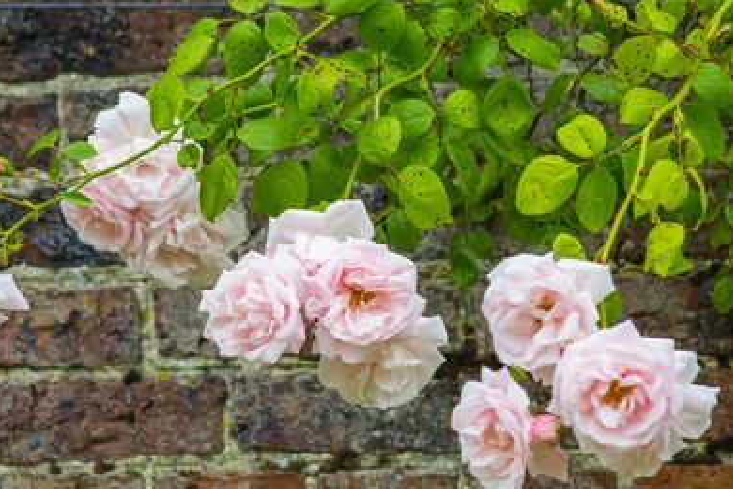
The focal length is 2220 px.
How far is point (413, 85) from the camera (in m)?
1.503
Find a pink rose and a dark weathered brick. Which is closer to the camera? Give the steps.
Pink rose: pixel (630, 399), depth ≈ 121.0 cm
Dark weathered brick: pixel (10, 342), depth ≈ 180.1 cm
Depths: 121.0 < 180.1
Answer: pink rose
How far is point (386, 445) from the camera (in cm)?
180.1
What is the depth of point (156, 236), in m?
1.418
